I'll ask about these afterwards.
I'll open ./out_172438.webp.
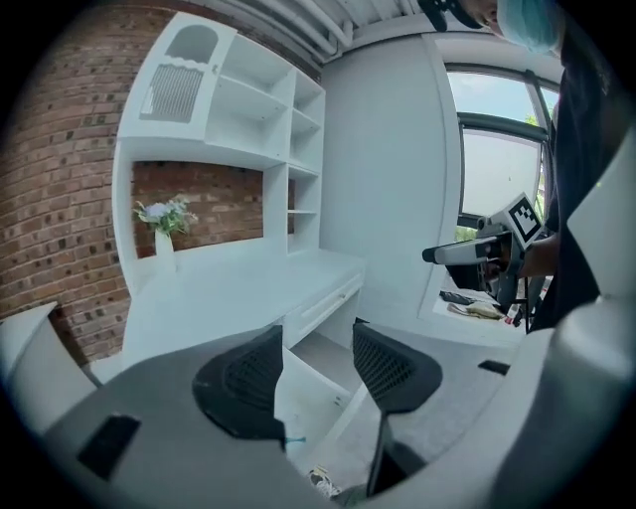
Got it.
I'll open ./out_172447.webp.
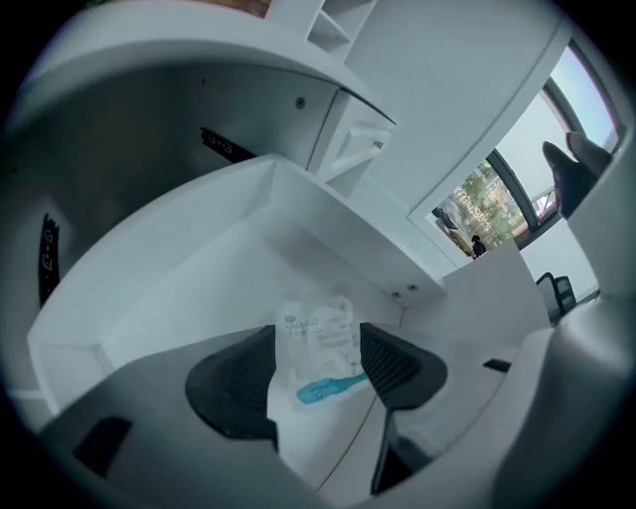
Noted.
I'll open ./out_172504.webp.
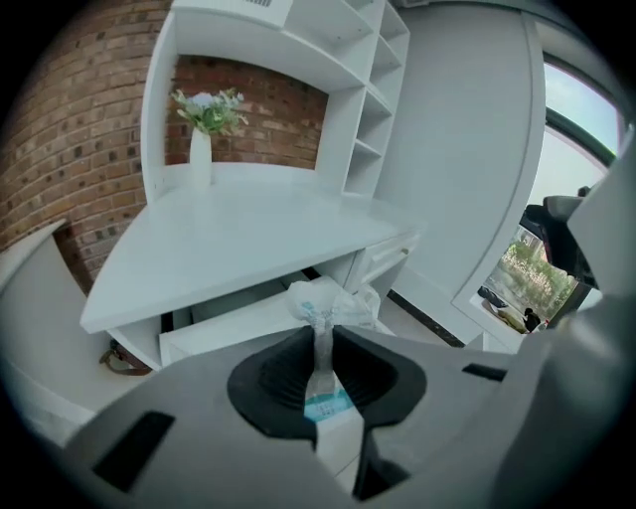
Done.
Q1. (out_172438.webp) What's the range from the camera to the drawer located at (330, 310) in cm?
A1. 61.4 cm

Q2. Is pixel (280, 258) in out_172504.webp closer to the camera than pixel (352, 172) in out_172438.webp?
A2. yep

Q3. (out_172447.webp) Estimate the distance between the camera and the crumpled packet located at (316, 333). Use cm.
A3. 15.0 cm

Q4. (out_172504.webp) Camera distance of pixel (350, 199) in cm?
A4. 62.4 cm

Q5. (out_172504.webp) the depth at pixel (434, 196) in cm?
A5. 84.4 cm

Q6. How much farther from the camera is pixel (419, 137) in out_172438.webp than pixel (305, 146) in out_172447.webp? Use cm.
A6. 61.0 cm

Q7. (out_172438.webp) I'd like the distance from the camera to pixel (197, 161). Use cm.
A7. 55.3 cm

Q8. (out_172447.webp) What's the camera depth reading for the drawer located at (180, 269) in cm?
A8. 14.3 cm

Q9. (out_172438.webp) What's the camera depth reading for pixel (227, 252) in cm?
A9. 78.3 cm

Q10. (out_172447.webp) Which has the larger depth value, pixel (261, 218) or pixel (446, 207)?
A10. pixel (446, 207)

